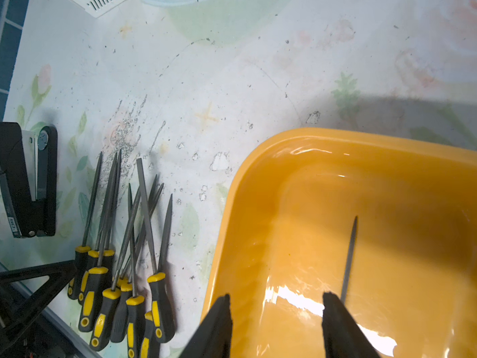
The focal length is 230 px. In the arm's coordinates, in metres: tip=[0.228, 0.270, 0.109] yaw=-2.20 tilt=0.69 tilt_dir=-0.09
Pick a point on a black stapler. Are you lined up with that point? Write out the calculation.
Black stapler: at (31, 211)
Where the gripper would land if lowered vertically: (318, 256)
Offset right in the image ≈ -0.385 m
Offset up in the image ≈ 0.025 m
Image right, in the arm's axes = (cos(yaw), sin(yaw)) = (cos(-2.20), sin(-2.20)) = (-0.589, -0.808)
Image up, in the arm's axes = (-sin(yaw), cos(yaw)) = (0.808, -0.589)
Move = offset right × image right + offset up × image up = -0.385 × (-0.589, -0.808) + 0.025 × (0.808, -0.589) = (0.247, 0.296) m
Goal = tip + move = (0.228, 0.270) + (0.247, 0.296) = (0.475, 0.566) m
Length of the move = √(0.247² + 0.296²) = 0.386 m
Lined up (within 0.02 m)? 0.386 ≥ 0.02, so no
